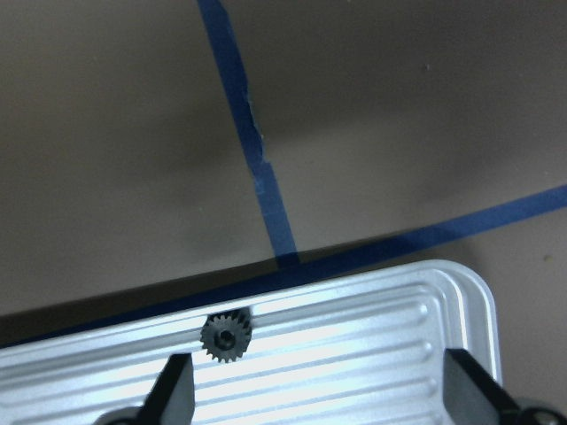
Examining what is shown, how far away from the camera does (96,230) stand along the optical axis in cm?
18.0

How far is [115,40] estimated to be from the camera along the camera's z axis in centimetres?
16.3

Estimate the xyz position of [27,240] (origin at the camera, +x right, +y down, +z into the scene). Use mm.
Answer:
(-113, 12, 181)

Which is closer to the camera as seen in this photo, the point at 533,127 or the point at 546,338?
the point at 533,127

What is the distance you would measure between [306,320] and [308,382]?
0.106ft

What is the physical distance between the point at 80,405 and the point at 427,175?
0.195 metres

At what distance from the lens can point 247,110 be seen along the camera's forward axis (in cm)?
17.0

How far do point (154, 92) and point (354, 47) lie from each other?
8.3cm

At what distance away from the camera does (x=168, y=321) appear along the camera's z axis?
0.603 feet

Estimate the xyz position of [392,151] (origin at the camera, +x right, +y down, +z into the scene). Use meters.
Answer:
(0.046, -0.026, 0.175)

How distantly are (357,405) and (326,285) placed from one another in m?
0.069

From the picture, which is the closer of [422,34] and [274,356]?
[422,34]

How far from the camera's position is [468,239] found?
185 millimetres

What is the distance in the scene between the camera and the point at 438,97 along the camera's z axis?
6.71 inches

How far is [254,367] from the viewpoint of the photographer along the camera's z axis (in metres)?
0.196

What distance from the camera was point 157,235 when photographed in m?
0.182

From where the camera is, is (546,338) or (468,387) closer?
(468,387)

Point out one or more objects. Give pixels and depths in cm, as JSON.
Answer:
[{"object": "ribbed metal tray", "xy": [372, 354], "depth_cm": 19.6}]
